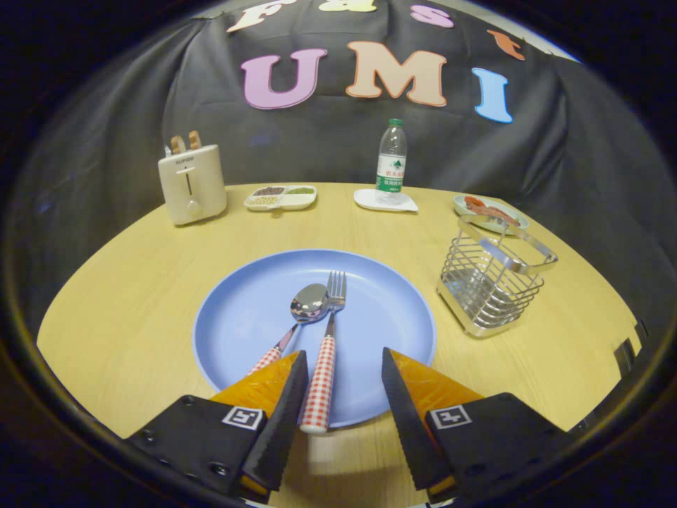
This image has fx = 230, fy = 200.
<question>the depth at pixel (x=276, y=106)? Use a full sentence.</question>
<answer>Pixel (x=276, y=106) lies at roughly 602 millimetres from the camera.</answer>
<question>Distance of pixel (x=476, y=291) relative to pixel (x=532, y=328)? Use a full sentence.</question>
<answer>The distance from pixel (x=532, y=328) to pixel (x=476, y=291) is 115 millimetres.</answer>
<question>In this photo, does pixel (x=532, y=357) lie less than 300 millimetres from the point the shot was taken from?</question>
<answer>Yes</answer>
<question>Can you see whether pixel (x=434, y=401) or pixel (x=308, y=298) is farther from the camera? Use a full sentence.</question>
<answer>Ranking pixel (x=434, y=401) and pixel (x=308, y=298) by depth, the farther comes out as pixel (x=308, y=298).</answer>
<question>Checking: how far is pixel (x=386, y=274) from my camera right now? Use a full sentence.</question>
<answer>The z-distance from the camera to pixel (x=386, y=274) is 247 millimetres.</answer>
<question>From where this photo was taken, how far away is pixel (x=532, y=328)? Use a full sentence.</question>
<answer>In camera coordinates, pixel (x=532, y=328) has a depth of 187 millimetres.</answer>
